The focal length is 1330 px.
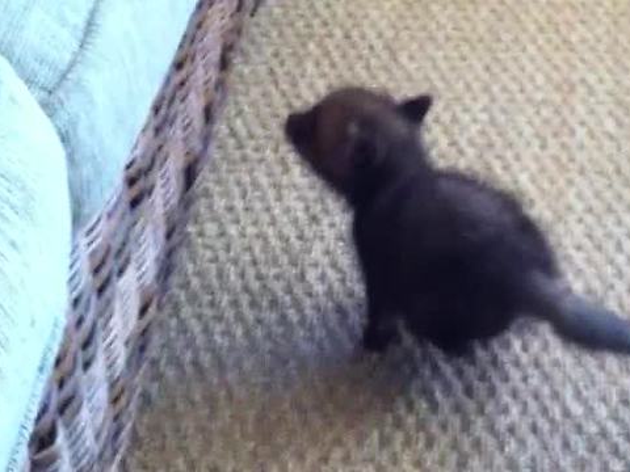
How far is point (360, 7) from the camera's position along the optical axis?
1.64m

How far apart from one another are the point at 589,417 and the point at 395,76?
53cm

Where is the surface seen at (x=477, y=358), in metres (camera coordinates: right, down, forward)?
(0.15, 0.11, 1.23)

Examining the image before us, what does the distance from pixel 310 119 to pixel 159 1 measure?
318mm

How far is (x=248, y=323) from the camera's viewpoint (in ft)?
4.15

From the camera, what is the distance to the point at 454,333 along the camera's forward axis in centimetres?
116

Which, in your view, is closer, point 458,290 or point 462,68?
point 458,290

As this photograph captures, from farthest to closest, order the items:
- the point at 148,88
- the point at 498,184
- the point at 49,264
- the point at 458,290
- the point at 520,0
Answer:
the point at 520,0 → the point at 498,184 → the point at 458,290 → the point at 148,88 → the point at 49,264

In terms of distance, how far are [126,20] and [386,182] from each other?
37 centimetres

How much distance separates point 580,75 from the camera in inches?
61.0

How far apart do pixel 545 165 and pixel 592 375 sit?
0.98ft

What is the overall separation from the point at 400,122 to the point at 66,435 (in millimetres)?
463

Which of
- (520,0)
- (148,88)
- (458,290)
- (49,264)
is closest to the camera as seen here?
(49,264)

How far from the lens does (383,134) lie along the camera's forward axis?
3.84 feet

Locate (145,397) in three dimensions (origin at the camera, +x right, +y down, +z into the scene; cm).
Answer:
(-15, 15, 120)

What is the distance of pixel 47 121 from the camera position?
29.6 inches

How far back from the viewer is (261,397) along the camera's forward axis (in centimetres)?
120

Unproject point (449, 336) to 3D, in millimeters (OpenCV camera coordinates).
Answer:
(118, 88, 1168)

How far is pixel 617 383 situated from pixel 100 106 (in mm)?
608

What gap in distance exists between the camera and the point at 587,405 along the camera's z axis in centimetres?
119

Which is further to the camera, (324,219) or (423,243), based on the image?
(324,219)

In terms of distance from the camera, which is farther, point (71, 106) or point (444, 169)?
point (444, 169)

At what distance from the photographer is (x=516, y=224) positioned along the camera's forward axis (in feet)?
3.65
